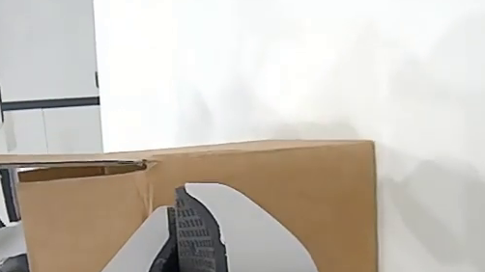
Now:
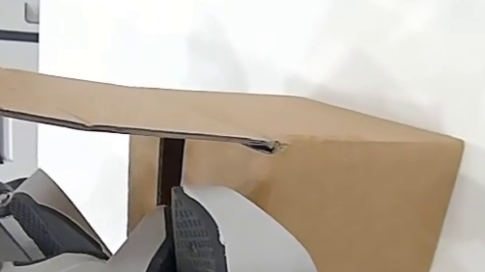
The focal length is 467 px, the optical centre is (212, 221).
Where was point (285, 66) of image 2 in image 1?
[254, 102]
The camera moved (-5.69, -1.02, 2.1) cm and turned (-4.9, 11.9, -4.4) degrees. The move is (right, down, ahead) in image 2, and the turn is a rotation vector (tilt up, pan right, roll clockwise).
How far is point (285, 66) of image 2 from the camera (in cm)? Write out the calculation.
Match in image 1: (254, 102)
Lens distortion: small
Without the rotation = (254, 102) rotated by (4.9, -11.9, 4.4) degrees = (167, 58)
Disparity in x = 167 - 285 = -118 px
Pixels from centre = 167 - 212 = -45 px
Depth = (focal length · move right - pixels from centre · move ahead) / disparity = (467 · (-5.69) - (-45) · 2.1) / (-118) = (-2657.23 - (-94.5)) / (-118) = -2562.73 / (-118) = 21.7 cm
